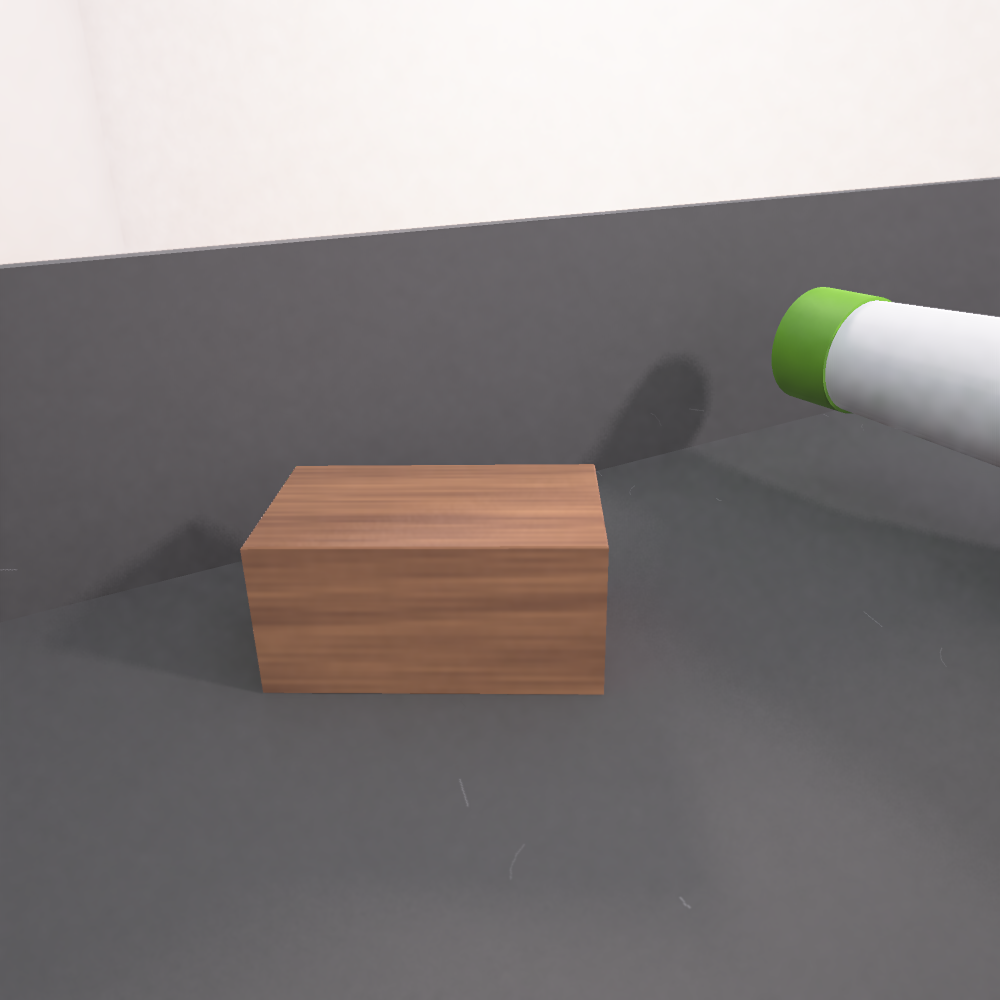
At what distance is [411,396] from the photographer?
0.215 m

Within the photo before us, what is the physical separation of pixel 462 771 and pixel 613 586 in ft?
0.218

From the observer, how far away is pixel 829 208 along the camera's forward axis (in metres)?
0.266

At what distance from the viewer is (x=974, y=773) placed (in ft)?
0.448

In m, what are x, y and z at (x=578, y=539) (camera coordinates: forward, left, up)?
(0.147, -0.013, -0.007)

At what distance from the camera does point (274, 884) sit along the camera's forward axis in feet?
0.393

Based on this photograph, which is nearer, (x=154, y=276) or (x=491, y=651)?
(x=491, y=651)

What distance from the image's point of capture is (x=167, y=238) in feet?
12.164

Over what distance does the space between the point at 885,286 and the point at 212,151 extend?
142.66 inches

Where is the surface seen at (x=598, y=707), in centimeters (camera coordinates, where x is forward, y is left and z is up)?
(15.4, -1.7, -3.7)

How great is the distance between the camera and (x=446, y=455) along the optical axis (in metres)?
0.227

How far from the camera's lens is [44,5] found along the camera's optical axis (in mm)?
3342

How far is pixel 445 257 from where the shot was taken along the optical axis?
20.7cm

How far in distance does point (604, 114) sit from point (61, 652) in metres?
2.820

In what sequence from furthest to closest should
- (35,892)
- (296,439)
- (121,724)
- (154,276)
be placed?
(296,439)
(154,276)
(121,724)
(35,892)

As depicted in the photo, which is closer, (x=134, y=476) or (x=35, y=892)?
(x=35, y=892)

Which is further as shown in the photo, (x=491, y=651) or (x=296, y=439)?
(x=296, y=439)

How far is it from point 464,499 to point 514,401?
0.074 metres

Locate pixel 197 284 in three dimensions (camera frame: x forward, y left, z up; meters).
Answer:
(0.181, 0.063, 0.045)

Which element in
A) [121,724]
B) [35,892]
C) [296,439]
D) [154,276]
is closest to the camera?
[35,892]

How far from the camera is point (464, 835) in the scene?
127 mm

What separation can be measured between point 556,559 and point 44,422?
10.9 cm

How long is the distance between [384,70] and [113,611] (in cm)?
316.6
